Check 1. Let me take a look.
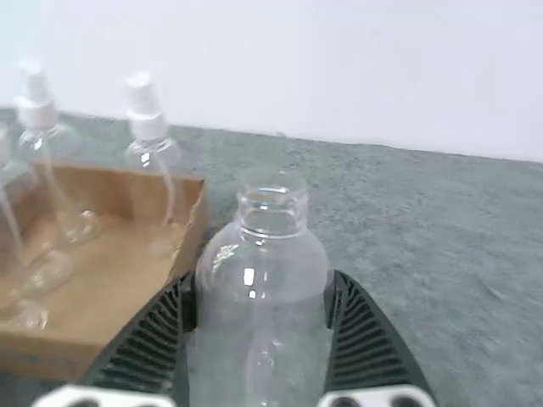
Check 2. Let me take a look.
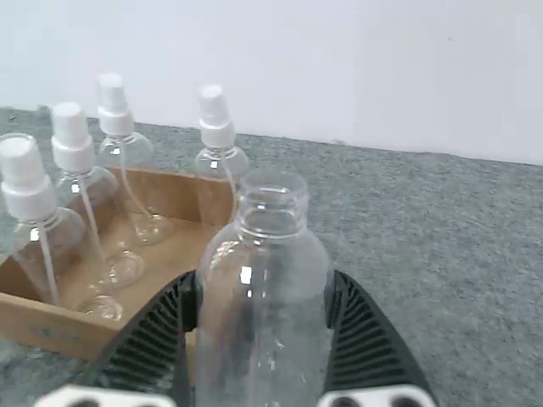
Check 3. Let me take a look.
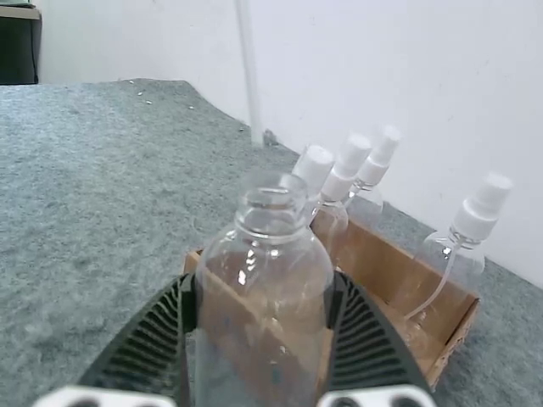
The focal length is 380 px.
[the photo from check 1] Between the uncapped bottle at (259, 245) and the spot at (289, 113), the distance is 14 in.
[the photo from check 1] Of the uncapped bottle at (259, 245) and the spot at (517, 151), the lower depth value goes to the uncapped bottle at (259, 245).
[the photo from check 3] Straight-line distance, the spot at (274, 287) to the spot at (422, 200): 16 in.
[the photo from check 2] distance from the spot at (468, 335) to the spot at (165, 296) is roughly 9 in
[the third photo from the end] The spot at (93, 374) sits 3 in from the camera.
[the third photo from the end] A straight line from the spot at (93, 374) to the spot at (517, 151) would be 20 in long.
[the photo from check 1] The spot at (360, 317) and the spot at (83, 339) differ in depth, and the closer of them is the spot at (360, 317).
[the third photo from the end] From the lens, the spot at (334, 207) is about 15 in away.
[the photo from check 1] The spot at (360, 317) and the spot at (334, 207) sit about 11 in from each other.
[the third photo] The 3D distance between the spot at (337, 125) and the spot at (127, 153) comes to 11 in.
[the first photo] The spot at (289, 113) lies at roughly 18 in from the camera.
